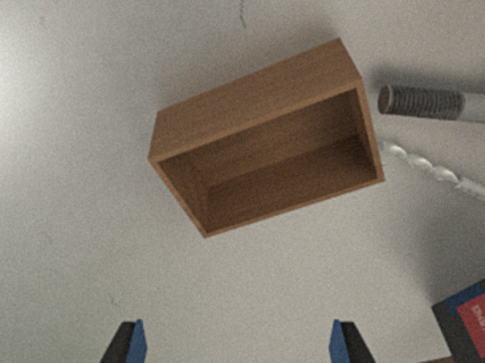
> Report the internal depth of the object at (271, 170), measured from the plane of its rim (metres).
~0.026 m.
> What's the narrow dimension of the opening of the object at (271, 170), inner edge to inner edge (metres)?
~0.035 m.
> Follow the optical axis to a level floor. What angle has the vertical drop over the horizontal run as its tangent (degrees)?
~50 deg.
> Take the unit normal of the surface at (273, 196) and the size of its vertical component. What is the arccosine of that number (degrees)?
~90 deg.
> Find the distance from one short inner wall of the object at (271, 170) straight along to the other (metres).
~0.062 m.
